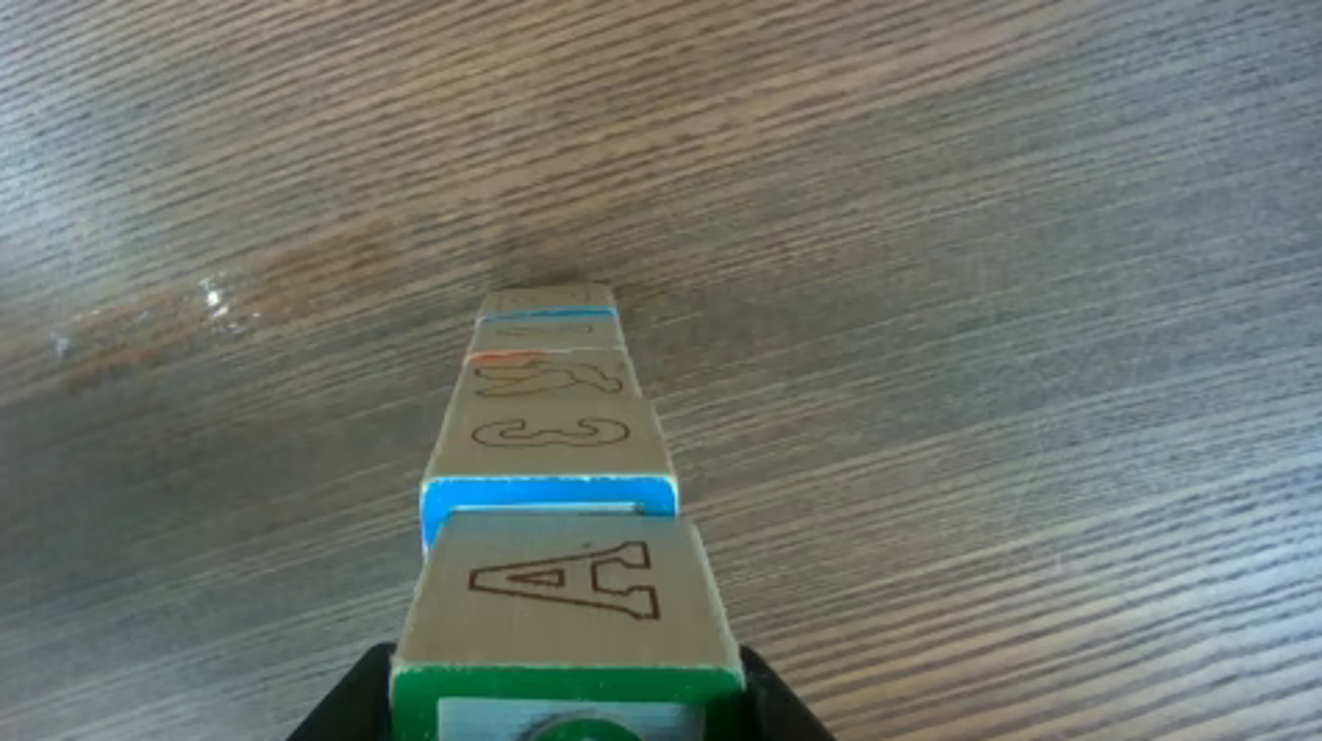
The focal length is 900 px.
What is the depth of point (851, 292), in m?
0.220
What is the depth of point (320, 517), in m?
0.234
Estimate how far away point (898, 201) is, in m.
0.214
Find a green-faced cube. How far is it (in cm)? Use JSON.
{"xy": [565, 670], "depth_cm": 7.5}
